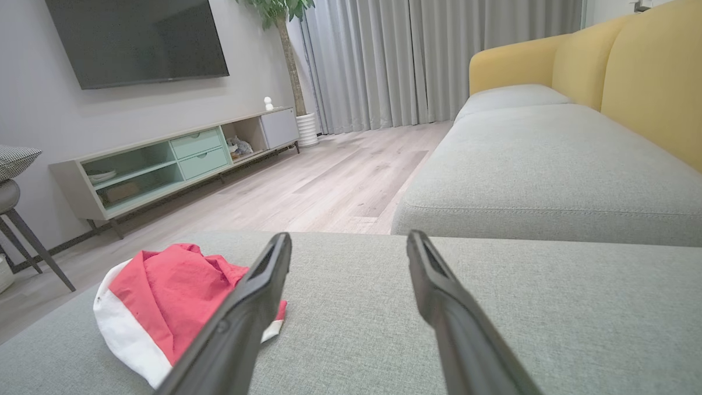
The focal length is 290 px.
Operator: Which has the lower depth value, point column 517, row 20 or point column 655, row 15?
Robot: point column 655, row 15
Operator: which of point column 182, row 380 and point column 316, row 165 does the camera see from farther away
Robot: point column 316, row 165
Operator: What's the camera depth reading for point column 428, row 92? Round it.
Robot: roughly 11 ft
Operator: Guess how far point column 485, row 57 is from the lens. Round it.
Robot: roughly 8 ft
